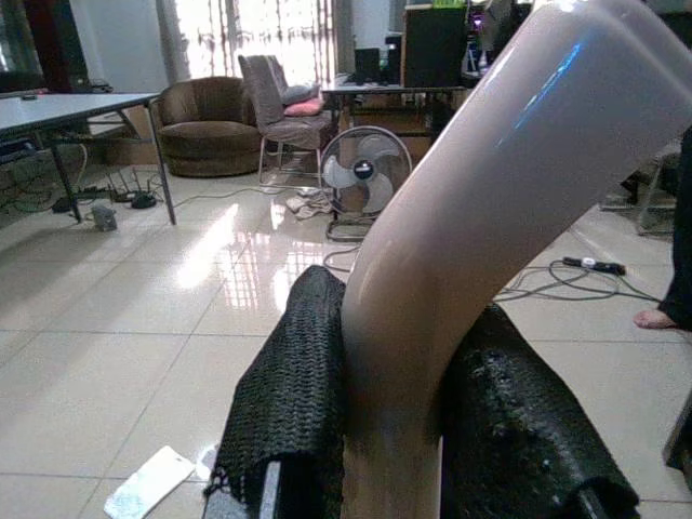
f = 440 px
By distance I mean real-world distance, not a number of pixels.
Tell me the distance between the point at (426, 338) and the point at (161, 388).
~122.5 centimeters
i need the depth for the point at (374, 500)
~8.6 centimeters
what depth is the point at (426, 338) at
~6.7 centimeters
